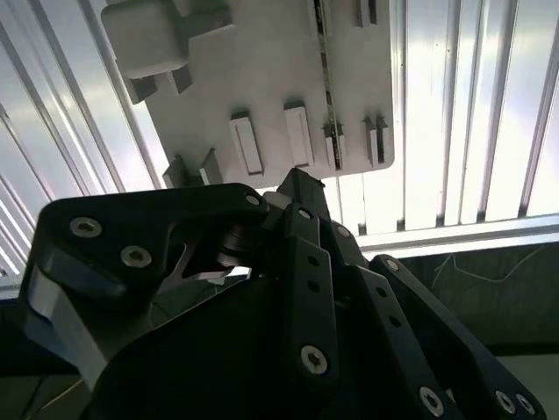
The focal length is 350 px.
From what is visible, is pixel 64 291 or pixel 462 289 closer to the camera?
pixel 64 291

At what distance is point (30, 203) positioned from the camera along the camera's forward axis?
1.208ft

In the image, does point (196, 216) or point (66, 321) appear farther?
point (196, 216)

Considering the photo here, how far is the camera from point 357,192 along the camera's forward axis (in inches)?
13.60

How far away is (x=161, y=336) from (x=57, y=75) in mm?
317

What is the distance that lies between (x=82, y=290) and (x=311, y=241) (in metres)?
0.064

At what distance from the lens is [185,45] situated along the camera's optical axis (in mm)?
156

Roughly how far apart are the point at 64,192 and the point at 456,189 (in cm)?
39.8

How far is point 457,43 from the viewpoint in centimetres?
26.8

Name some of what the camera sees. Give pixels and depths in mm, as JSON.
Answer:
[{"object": "ram", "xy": [329, 96], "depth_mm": 285}, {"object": "tray", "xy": [262, 69], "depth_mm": 278}]

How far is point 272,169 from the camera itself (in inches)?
12.72

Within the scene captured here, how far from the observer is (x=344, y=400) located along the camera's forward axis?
69 millimetres

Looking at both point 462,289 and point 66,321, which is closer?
point 66,321

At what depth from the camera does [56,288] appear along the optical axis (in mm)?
72

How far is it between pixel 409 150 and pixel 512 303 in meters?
1.608

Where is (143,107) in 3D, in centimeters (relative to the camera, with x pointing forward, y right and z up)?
(30.7, -12.1, 9.1)

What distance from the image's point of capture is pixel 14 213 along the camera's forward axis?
14.79 inches

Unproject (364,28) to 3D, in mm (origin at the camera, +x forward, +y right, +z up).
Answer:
(260, 64, 137)
